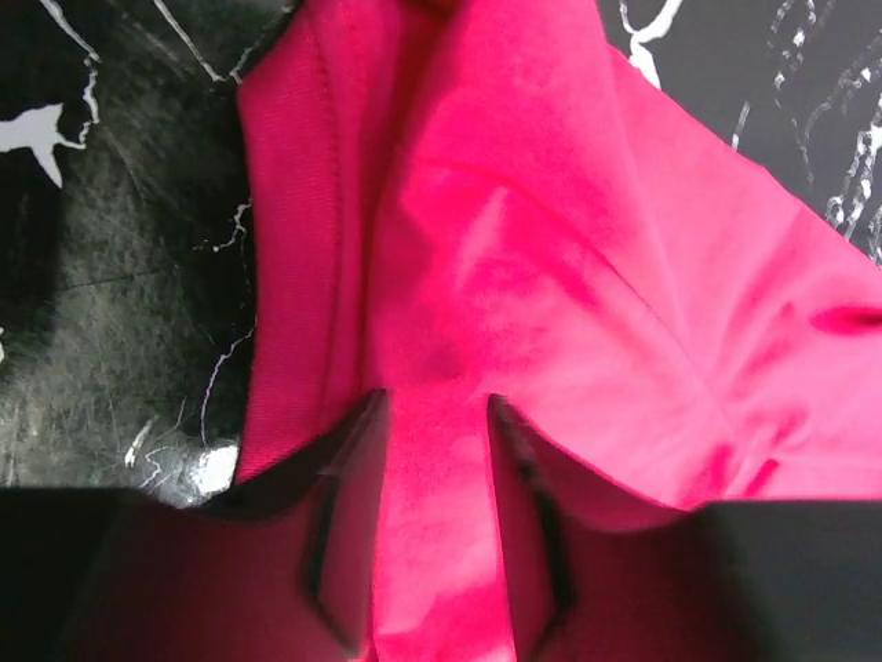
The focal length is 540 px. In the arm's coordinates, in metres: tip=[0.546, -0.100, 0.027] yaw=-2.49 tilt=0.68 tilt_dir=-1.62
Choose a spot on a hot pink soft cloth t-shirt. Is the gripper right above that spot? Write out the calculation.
Hot pink soft cloth t-shirt: at (491, 214)
Where the gripper would land: (432, 402)
Error right in the picture ≈ 0.014 m
Error up in the picture ≈ 0.052 m
Picture right, in the arm's axes = (cos(yaw), sin(yaw)) = (cos(-2.49), sin(-2.49)) = (-0.795, -0.606)
Picture up, in the arm's axes = (-sin(yaw), cos(yaw)) = (0.606, -0.795)
Move = error right × picture right + error up × picture up = 0.014 × (-0.795, -0.606) + 0.052 × (0.606, -0.795) = (0.020, -0.050) m
New position = tip + move = (0.546, -0.100) + (0.020, -0.050) = (0.566, -0.150) m
Length of the move = √(0.020² + (-0.050)²) = 0.054 m
Lined up (within 0.02 m)? 0.054 ≥ 0.02, so no
